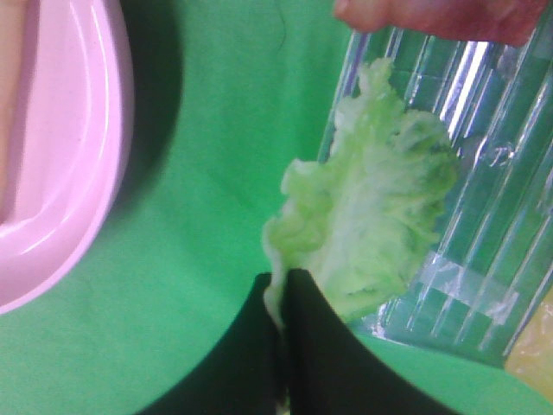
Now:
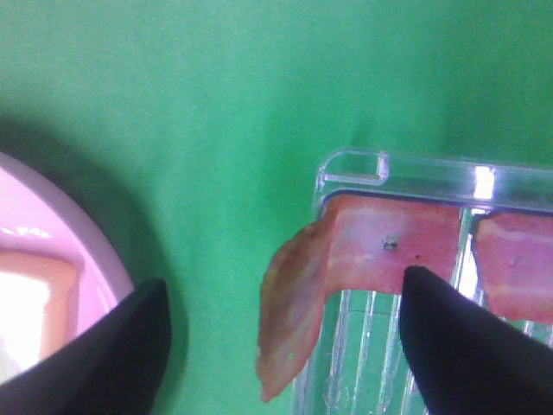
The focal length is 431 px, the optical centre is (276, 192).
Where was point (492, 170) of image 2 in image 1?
out of view
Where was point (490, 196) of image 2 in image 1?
out of view
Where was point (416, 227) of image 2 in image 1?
out of view
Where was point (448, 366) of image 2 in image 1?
on the gripper
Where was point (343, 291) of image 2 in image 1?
[390, 35]
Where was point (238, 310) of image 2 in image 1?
[248, 57]
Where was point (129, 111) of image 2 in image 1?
out of view
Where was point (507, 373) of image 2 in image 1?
on the gripper
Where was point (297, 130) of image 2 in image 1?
out of view
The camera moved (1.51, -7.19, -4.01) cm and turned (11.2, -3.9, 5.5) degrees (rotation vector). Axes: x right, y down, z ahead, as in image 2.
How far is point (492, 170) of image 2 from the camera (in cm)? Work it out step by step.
Match in image 1: out of view, so can't triangulate
Depth by eye ≈ 17.5 cm
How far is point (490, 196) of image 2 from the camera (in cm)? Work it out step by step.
Match in image 1: out of view, so can't triangulate
Depth by eye ≈ 17.7 cm
